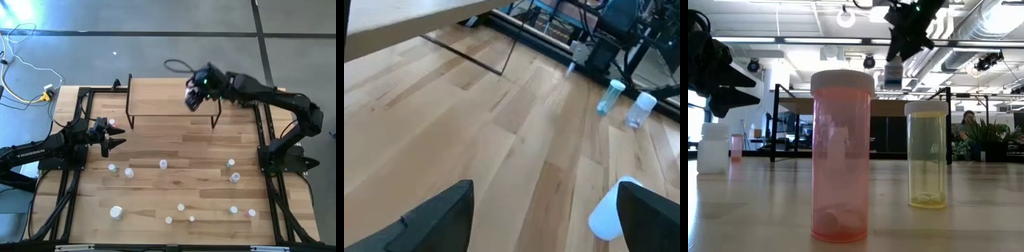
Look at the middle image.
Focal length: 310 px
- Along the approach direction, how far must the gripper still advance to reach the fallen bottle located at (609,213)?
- It's 15.5 centimetres.
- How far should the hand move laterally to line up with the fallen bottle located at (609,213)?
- About 7.0 centimetres right, I think.
